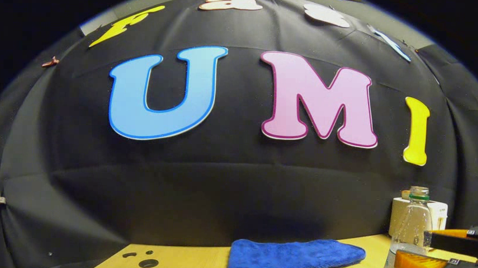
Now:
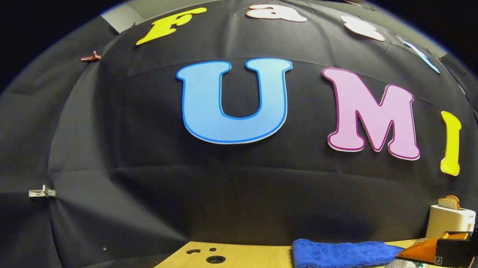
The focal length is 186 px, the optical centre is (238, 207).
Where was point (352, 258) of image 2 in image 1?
[296, 261]
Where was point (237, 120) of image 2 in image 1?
[160, 113]
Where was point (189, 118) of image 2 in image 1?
[114, 115]
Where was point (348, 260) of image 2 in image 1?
[291, 263]
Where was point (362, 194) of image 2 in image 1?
[306, 187]
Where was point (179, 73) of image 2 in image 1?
[112, 71]
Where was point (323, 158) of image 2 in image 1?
[258, 149]
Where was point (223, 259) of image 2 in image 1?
[156, 263]
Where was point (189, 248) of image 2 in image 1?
[126, 251]
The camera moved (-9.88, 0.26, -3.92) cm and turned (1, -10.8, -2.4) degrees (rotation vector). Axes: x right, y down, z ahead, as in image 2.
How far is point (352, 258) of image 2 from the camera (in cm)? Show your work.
Match in image 1: (296, 261)
Lens distortion: too large to triangulate
Depth ≈ 42.5 cm
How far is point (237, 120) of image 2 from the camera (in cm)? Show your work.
Match in image 1: (160, 113)
Lens distortion: too large to triangulate
Depth ≈ 43.2 cm
